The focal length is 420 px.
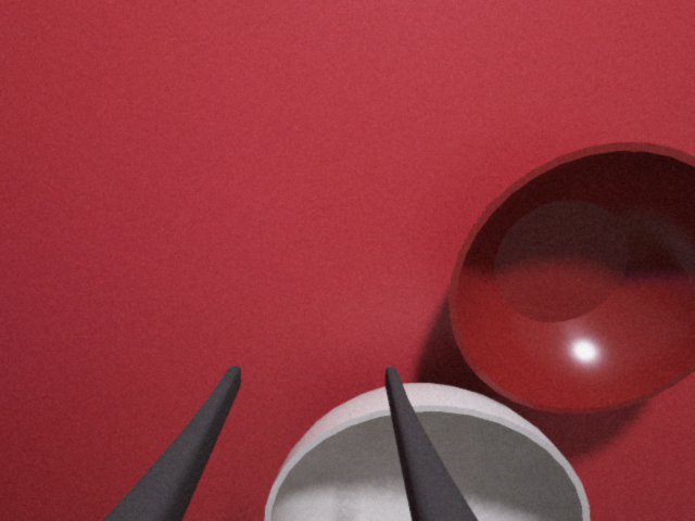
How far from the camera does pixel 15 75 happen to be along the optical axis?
18.5 cm

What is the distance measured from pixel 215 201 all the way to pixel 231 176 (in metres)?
0.015

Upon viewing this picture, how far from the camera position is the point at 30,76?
0.185m

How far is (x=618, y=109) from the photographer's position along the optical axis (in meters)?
0.180

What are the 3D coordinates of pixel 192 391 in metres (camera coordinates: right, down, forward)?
(-0.087, 0.074, 0.238)

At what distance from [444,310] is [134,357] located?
0.170 meters

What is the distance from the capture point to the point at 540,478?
8.47 inches

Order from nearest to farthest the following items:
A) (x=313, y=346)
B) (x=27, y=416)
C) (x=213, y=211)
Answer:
(x=213, y=211), (x=313, y=346), (x=27, y=416)

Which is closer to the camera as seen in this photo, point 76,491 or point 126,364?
point 126,364

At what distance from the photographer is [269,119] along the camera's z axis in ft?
0.614

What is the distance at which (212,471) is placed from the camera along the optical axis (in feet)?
0.846

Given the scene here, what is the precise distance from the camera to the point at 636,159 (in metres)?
0.158

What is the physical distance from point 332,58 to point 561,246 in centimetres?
13.4

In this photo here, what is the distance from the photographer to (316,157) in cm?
19.2

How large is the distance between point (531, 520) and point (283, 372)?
152 mm

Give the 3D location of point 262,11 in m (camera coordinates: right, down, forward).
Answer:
(-0.035, -0.102, 0.173)

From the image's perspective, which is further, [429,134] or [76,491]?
[76,491]
